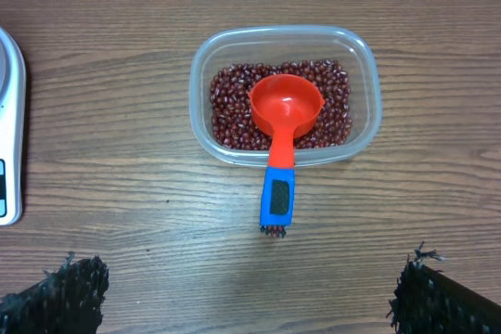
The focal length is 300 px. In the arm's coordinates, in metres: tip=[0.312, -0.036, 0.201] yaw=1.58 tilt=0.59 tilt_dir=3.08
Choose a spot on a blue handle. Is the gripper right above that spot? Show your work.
Blue handle: at (277, 190)
Going straight down, the gripper lands at: (246, 234)
Offset right in the picture ≈ 0.021 m
Offset up in the picture ≈ 0.037 m
Picture right, in the arm's axes = (cos(yaw), sin(yaw)) = (cos(1.58), sin(1.58)) = (-0.009, 1.000)
Picture up, in the arm's axes = (-sin(yaw), cos(yaw)) = (-1.000, -0.009)
Move = offset right × picture right + offset up × picture up = 0.021 × (-0.009, 1.000) + 0.037 × (-1.000, -0.009) = (-0.037, 0.021) m
New position = tip + move = (0.312, -0.036) + (-0.037, 0.021) = (0.275, -0.015) m
Distance to move = √((-0.037)² + 0.021²) = 0.043 m
Lined up (within 0.02 m)? 0.043 ≥ 0.02, so no
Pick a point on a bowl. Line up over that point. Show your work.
Bowl: at (275, 44)
Going straight down, the gripper lands at: (246, 234)
Offset right in the picture ≈ 0.024 m
Offset up in the picture ≈ 0.170 m
Picture right, in the arm's axes = (cos(yaw), sin(yaw)) = (cos(1.58), sin(1.58)) = (-0.009, 1.000)
Picture up, in the arm's axes = (-sin(yaw), cos(yaw)) = (-1.000, -0.009)
Move = offset right × picture right + offset up × picture up = 0.024 × (-0.009, 1.000) + 0.170 × (-1.000, -0.009) = (-0.170, 0.022) m
New position = tip + move = (0.312, -0.036) + (-0.170, 0.022) = (0.142, -0.014) m
Distance to move = √((-0.170)² + 0.022²) = 0.171 m
Lined up to begin with (within 0.02 m)? 0.171 ≥ 0.02, so no
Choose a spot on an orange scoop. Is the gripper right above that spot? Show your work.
Orange scoop: at (286, 96)
Going straight down, the gripper lands at: (246, 234)
Offset right in the picture ≈ 0.037 m
Offset up in the picture ≈ 0.133 m
Picture right, in the arm's axes = (cos(yaw), sin(yaw)) = (cos(1.58), sin(1.58)) = (-0.009, 1.000)
Picture up, in the arm's axes = (-sin(yaw), cos(yaw)) = (-1.000, -0.009)
Move = offset right × picture right + offset up × picture up = 0.037 × (-0.009, 1.000) + 0.133 × (-1.000, -0.009) = (-0.133, 0.036) m
New position = tip + move = (0.312, -0.036) + (-0.133, 0.036) = (0.179, 0.000) m
Distance to move = √((-0.133)² + 0.036²) = 0.138 m
Lined up (within 0.02 m)? 0.138 ≥ 0.02, so no
